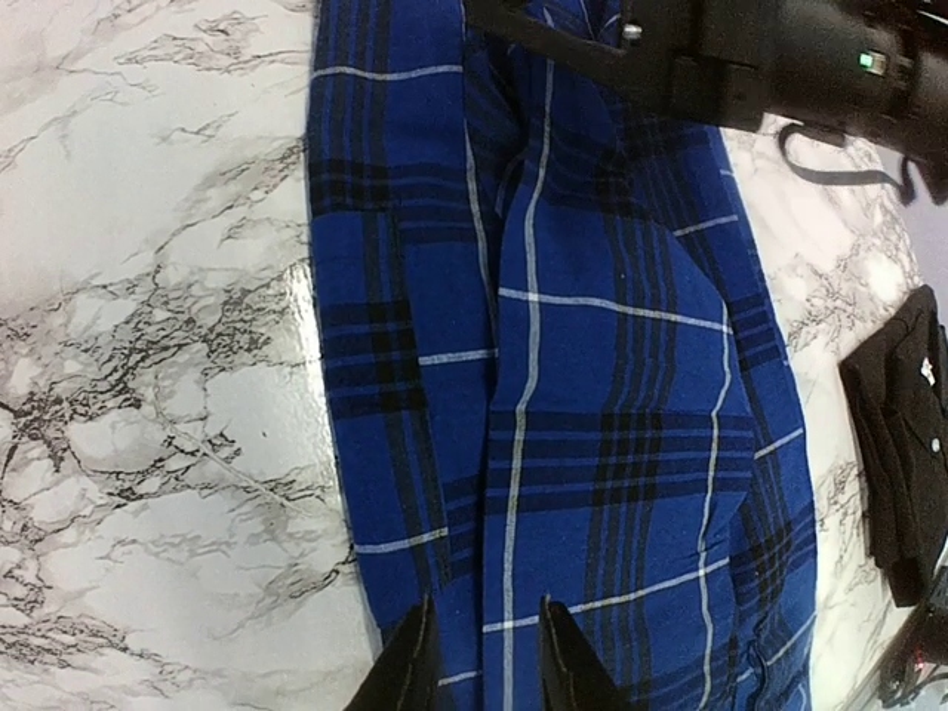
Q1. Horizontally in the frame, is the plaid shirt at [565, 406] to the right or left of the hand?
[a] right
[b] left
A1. a

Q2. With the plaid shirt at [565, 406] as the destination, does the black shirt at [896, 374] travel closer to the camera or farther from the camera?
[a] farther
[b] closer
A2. b

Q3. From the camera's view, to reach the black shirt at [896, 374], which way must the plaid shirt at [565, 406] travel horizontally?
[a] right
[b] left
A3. a

